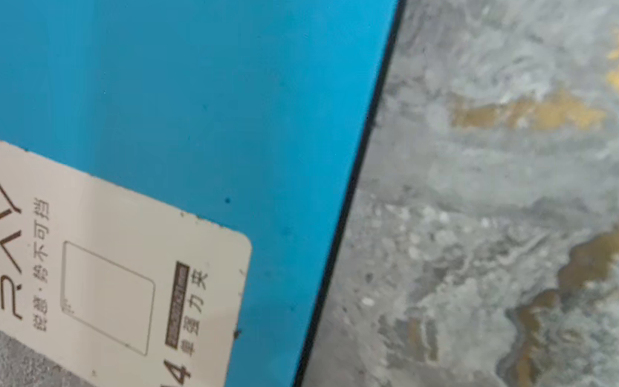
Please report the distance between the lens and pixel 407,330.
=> Roughly 12.2 cm
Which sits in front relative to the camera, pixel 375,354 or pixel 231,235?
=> Pixel 231,235
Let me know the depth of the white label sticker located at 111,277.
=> Roughly 11.6 cm
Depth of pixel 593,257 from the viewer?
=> Roughly 10.5 cm
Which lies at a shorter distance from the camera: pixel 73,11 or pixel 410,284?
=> Pixel 73,11
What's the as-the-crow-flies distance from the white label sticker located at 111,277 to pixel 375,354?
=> Roughly 6.7 cm
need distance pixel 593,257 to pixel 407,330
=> Roughly 3.8 cm
